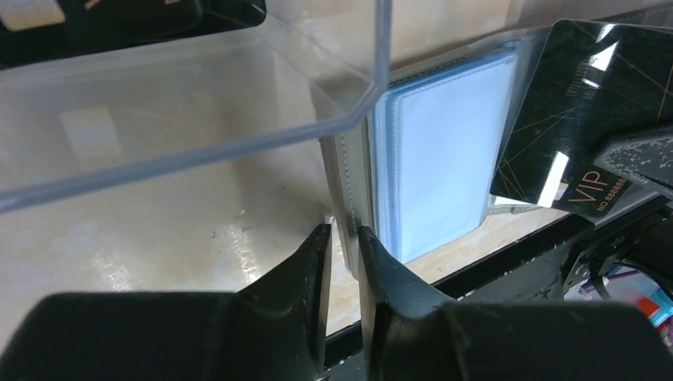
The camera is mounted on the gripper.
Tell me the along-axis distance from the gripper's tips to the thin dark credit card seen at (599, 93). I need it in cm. 2.9 centimeters
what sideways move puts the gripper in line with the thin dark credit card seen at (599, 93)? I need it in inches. 3.8 inches right
